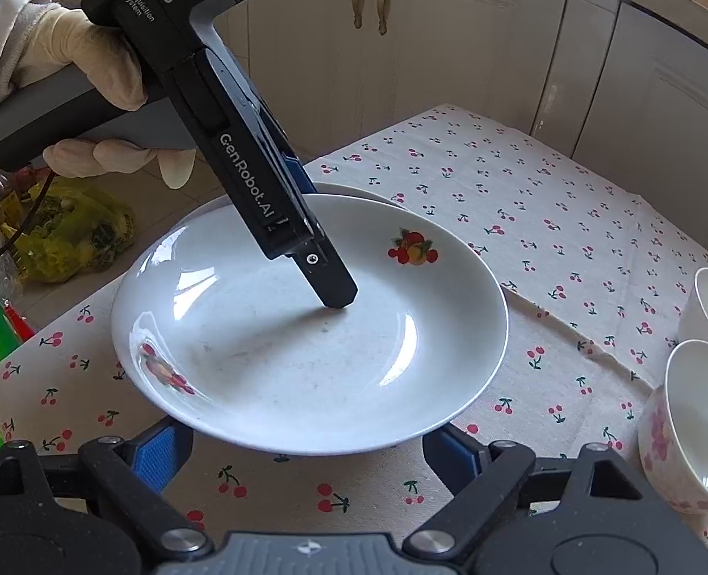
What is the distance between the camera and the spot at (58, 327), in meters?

~0.229 meters

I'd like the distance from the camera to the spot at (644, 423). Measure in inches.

~7.8 inches

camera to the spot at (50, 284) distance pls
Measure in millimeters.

~934 millimeters

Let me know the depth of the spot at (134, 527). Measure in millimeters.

~53 millimeters

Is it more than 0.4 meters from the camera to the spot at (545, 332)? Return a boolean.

False

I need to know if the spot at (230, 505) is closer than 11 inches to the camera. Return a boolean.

True

